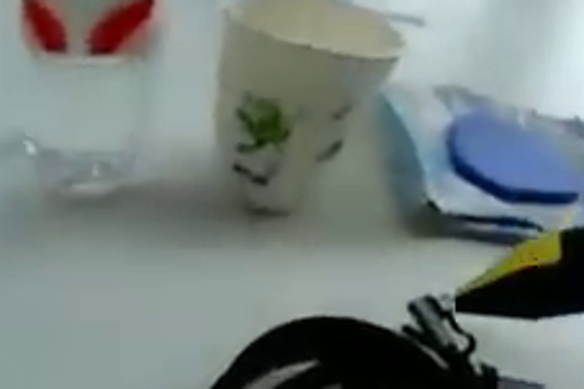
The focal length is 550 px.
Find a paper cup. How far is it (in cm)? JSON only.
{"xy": [307, 57], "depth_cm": 17.5}
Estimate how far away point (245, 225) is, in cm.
22.5
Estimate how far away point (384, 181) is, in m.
0.266
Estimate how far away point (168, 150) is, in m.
0.250
